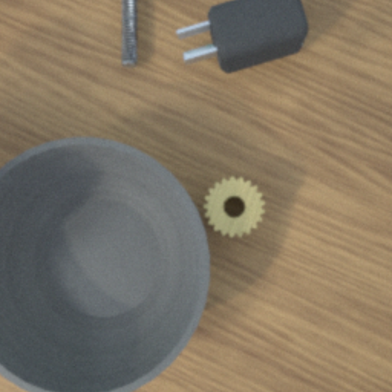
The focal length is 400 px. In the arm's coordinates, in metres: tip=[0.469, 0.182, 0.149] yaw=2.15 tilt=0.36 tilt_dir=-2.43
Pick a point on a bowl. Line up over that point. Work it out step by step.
Bowl: at (82, 270)
Where the gripper would land: (196, 283)
Error right in the image ≈ -0.057 m
Error up in the image ≈ 0.000 m
Image right, in the arm's axes = (cos(yaw), sin(yaw)) = (cos(2.15), sin(2.15)) = (-0.547, 0.837)
Image up, in the arm's axes = (-sin(yaw), cos(yaw)) = (-0.837, -0.547)
Move = error right × image right + error up × image up = -0.057 × (-0.547, 0.837) + 0.000 × (-0.837, -0.547) = (0.031, -0.048) m
New position = tip + move = (0.469, 0.182) + (0.031, -0.048) = (0.500, 0.134) m
Distance to move = √(0.031² + (-0.048)²) = 0.057 m
Lined up already (within 0.02 m)? 0.057 ≥ 0.02, so no
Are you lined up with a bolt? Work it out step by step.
Bolt: at (131, 5)
Where the gripper would land: (196, 283)
Error right in the image ≈ -0.036 m
Error up in the image ≈ 0.130 m
Image right, in the arm's axes = (cos(yaw), sin(yaw)) = (cos(2.15), sin(2.15)) = (-0.547, 0.837)
Image up, in the arm's axes = (-sin(yaw), cos(yaw)) = (-0.837, -0.547)
Move = error right × image right + error up × image up = -0.036 × (-0.547, 0.837) + 0.130 × (-0.837, -0.547) = (-0.089, -0.101) m
New position = tip + move = (0.469, 0.182) + (-0.089, -0.101) = (0.380, 0.081) m
Distance to move = √((-0.089)² + (-0.101)²) = 0.135 m
Lined up (within 0.02 m)? 0.135 ≥ 0.02, so no
